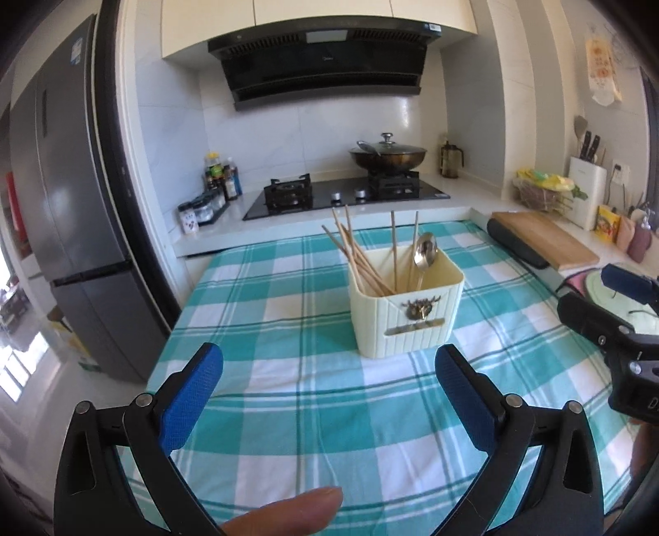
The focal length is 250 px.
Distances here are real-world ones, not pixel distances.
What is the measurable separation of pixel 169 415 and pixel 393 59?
1252mm

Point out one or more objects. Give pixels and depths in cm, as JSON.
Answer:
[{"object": "cream utensil holder", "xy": [406, 305], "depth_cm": 31.8}, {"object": "teal checked tablecloth", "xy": [288, 396], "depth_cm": 33.4}]

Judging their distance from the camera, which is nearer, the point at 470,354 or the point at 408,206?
the point at 470,354

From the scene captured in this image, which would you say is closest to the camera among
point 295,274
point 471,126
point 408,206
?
point 295,274

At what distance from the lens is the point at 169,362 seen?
0.39 metres

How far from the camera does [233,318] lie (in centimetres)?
49.5

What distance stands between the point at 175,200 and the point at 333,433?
88.0 centimetres

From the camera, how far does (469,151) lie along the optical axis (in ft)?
3.17

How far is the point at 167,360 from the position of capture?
1.303 ft

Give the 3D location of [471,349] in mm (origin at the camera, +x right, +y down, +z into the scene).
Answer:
(237, 125, 358)

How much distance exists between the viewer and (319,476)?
0.23m

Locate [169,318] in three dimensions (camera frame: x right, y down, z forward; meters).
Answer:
(-0.608, 0.177, 0.834)

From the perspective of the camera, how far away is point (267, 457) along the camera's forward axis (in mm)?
254

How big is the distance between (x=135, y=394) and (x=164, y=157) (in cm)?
132.6

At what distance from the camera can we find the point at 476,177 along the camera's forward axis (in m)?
0.96

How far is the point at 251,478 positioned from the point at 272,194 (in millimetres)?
895

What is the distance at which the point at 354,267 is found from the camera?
0.38m

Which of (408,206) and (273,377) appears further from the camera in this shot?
(408,206)
